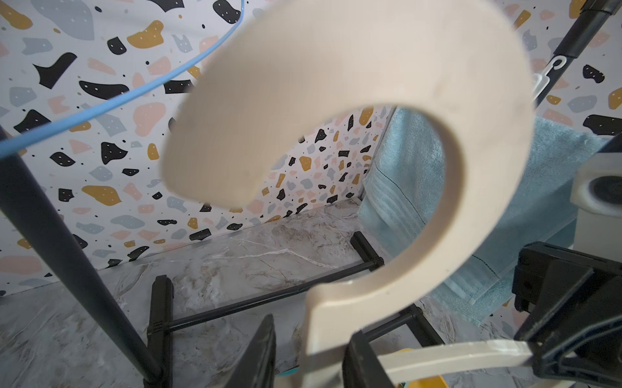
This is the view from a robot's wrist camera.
- whats closer to the camera pixel (293,80) or pixel (556,16)
- pixel (293,80)
- whats closer to the camera pixel (113,308) or pixel (492,342)
- pixel (492,342)
- whats closer to the camera pixel (486,134) or pixel (466,298)
- pixel (486,134)
- Tell me how far it is between pixel (486,134) and pixel (113,308). Round it.
- 33cm
- Depth to pixel (383,154), please. Round it.
- 41cm
- Straight-line distance, pixel (293,80) to pixel (492,342)? Round it.
- 17cm
